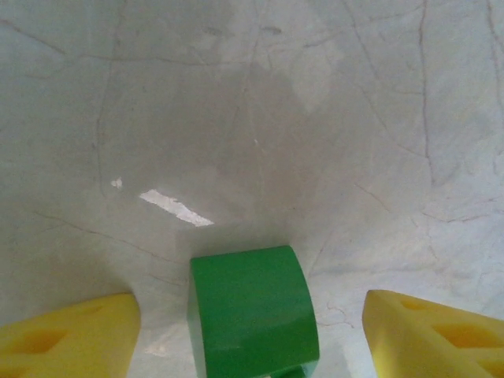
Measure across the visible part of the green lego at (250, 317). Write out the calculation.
Actual span: about 3.1 cm
Edges: (200, 324), (313, 309)
Span in the image = sqrt((313 - 200)^2 + (324 - 309)^2) = 114 px
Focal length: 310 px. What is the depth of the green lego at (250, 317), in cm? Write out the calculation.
Distance from the camera = focal length * actual span / span in the image = 310 * 3.1 / 114 = 8.4 cm
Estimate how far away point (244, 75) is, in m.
0.062
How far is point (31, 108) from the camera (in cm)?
5.3
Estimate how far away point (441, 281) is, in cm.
14.9
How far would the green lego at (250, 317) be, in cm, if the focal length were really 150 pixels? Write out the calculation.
Distance from the camera = focal length * actual span / span in the image = 150 * 3.1 / 114 = 4.1 cm
